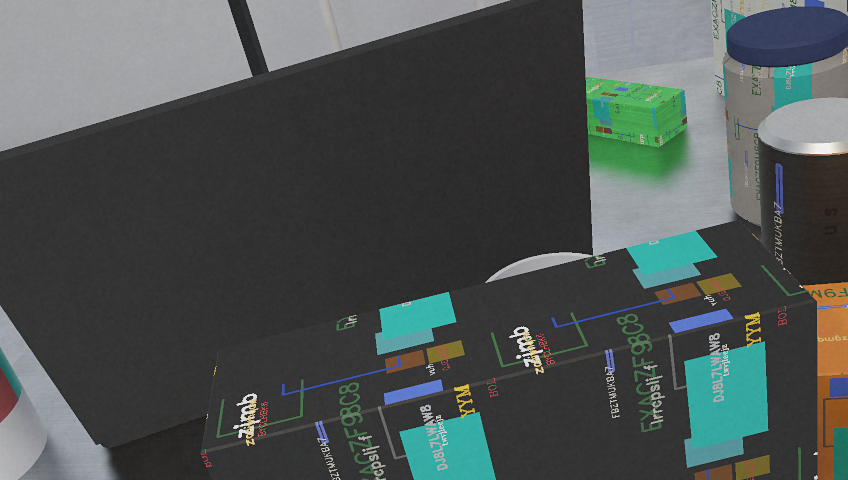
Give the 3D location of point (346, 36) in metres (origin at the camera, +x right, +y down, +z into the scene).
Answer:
(-0.338, -0.887, 3.821)

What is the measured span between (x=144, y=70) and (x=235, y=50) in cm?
40.5

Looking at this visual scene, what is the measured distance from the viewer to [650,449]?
1.014 ft

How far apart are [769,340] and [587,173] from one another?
25.8cm

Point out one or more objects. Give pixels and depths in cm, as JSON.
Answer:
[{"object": "laptop", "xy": [292, 205], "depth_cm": 48.8}]

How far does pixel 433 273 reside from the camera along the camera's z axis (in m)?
0.551

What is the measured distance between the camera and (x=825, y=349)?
1.274ft

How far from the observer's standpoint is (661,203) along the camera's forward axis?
2.212ft

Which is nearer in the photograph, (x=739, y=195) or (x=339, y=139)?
(x=339, y=139)

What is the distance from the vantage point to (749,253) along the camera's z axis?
0.317 metres

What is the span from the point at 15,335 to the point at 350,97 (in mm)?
2248

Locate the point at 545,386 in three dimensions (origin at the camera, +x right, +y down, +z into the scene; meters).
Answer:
(0.040, 0.049, 0.291)

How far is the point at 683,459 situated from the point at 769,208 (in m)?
0.223

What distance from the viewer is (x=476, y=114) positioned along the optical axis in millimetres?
488

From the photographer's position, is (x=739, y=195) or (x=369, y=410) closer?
(x=369, y=410)

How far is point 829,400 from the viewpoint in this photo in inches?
15.04

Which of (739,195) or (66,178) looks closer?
(66,178)

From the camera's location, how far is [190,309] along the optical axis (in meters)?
0.510
